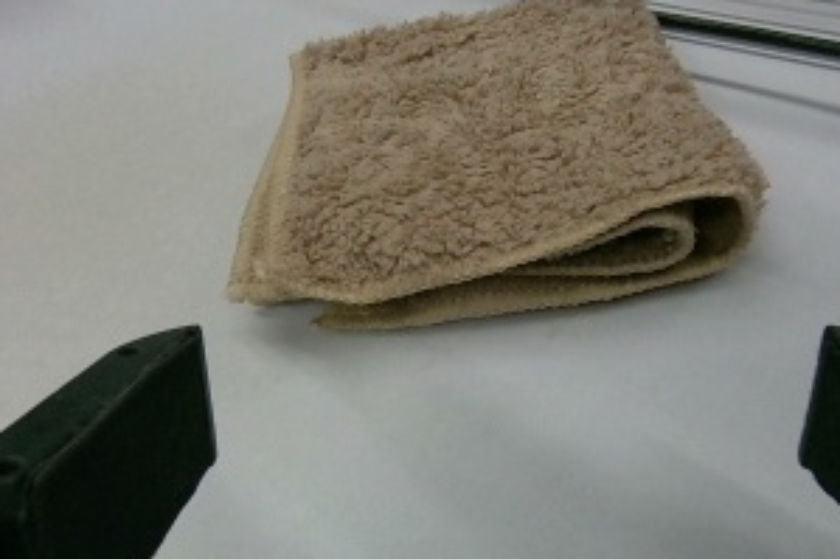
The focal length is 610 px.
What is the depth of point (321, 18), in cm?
28.3
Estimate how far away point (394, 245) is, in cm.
15.6
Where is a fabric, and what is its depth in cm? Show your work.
Pixel: (509, 172)
Edges: (246, 214), (717, 118)
Span in pixels = √((717 - 246)² + (214 - 118)²) = 481 px
Physical span ≈ 13.4 cm
Depth = focal length × physical span / span in pixels = 610 × 13.4 / 481 = 17.0 cm
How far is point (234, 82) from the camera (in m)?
0.26
